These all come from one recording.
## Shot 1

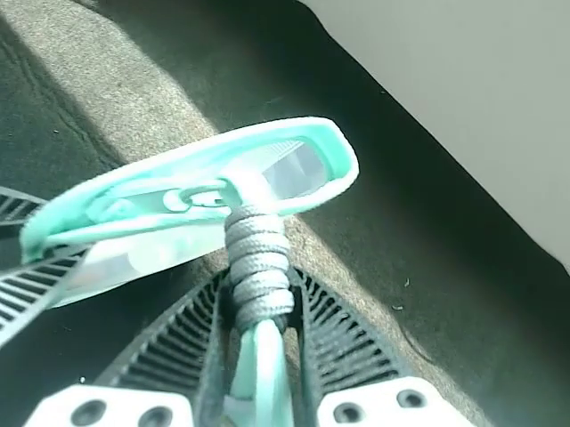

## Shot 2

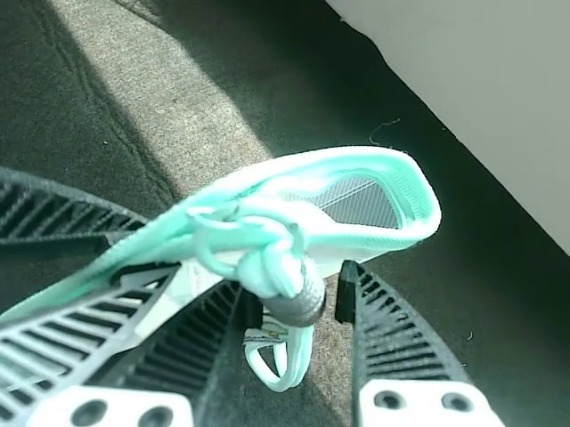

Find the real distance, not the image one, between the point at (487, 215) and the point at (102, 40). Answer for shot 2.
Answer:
0.402 metres
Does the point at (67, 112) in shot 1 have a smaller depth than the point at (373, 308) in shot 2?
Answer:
No
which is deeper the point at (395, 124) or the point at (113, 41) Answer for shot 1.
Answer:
The point at (395, 124)
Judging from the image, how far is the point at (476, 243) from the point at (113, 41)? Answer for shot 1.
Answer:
0.417 metres
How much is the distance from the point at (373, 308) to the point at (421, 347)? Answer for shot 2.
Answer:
0.018 metres
